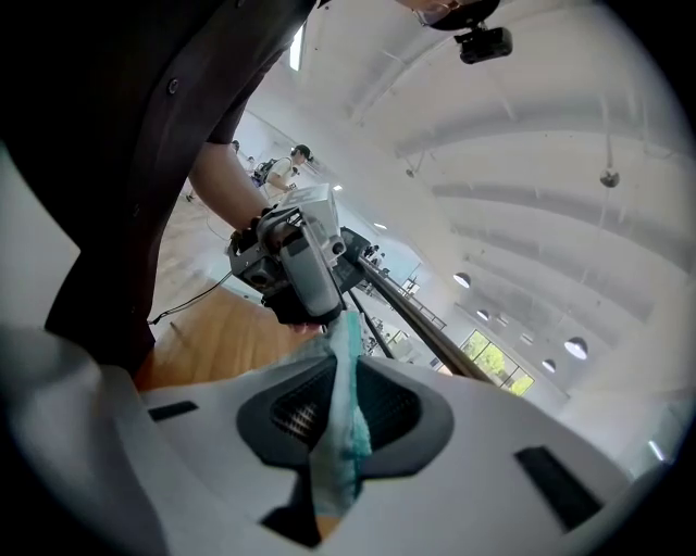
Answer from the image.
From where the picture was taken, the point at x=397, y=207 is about 479 cm away.
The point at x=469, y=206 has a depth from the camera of 349 cm.
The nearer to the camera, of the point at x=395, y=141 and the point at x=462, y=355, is the point at x=462, y=355.
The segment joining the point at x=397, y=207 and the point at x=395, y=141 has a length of 201 cm.
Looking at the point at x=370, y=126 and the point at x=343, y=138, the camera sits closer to the point at x=370, y=126.
